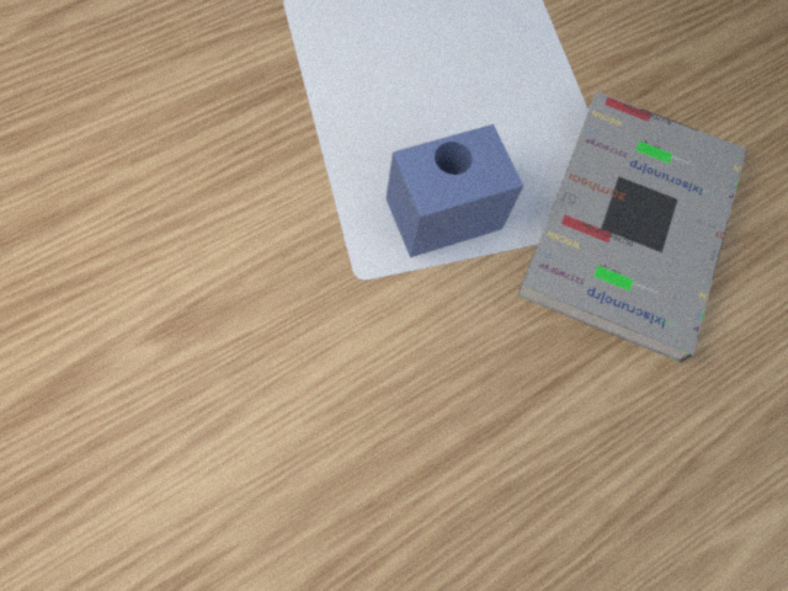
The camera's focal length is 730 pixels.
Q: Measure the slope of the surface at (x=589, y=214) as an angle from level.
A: 0°
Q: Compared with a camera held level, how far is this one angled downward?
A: 68°
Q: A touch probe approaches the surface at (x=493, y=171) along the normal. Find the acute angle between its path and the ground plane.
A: 90°
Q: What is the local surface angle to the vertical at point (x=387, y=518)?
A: 90°
